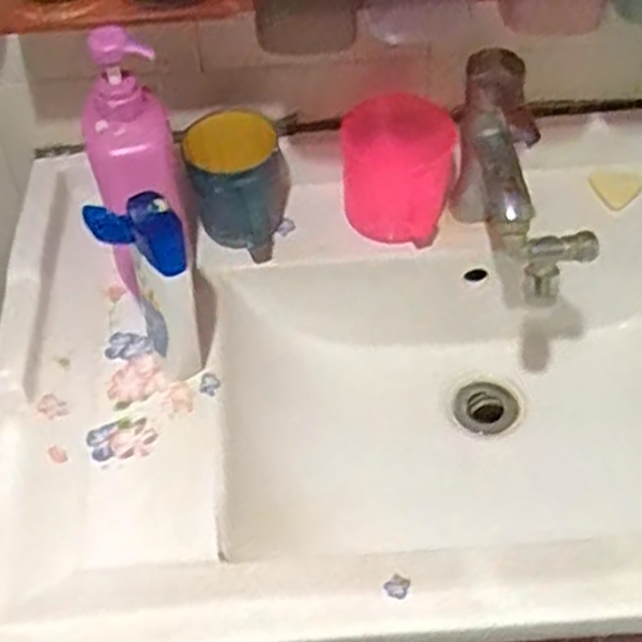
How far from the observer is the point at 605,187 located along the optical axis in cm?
82.8

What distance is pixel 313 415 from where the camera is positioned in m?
0.832

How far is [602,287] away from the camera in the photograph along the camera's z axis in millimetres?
842

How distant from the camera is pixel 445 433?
826 mm

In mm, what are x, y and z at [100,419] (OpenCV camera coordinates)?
(-169, 76, 685)

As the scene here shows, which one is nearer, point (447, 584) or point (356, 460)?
point (447, 584)

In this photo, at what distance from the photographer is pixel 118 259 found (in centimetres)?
75.8

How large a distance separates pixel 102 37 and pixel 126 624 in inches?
15.23

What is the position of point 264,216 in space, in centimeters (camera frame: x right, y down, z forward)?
(-4.8, -8.9, 76.4)

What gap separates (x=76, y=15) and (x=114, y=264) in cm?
21.0

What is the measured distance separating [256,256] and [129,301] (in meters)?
0.118

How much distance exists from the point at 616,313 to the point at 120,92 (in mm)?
496

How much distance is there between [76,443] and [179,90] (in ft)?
0.990

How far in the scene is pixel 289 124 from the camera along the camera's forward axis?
823 mm

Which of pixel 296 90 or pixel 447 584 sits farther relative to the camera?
pixel 296 90

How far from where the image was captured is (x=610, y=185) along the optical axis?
2.714ft

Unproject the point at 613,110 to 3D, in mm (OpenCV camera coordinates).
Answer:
(272, -196, 829)

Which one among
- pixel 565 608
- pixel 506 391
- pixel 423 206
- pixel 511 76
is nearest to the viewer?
pixel 565 608

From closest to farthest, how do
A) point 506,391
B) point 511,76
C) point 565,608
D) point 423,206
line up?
point 565,608 < point 511,76 < point 423,206 < point 506,391

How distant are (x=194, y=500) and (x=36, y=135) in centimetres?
39.1

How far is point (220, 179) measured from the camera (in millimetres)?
733

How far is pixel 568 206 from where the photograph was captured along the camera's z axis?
0.834 meters

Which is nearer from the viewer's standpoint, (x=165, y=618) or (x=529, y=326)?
(x=165, y=618)
